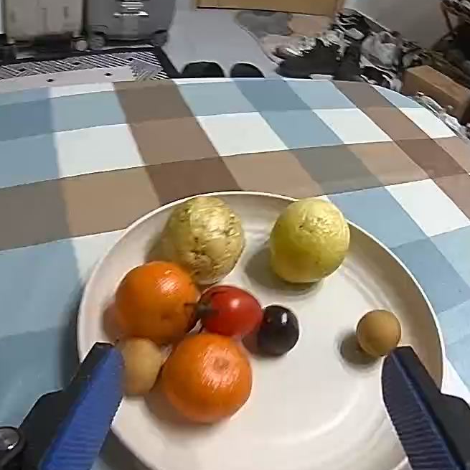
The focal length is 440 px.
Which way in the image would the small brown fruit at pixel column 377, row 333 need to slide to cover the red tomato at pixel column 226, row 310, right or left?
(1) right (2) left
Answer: 2
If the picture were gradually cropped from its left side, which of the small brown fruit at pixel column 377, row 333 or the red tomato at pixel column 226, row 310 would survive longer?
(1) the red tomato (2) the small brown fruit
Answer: 2
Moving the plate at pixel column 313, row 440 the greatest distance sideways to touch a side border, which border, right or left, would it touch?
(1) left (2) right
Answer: 1
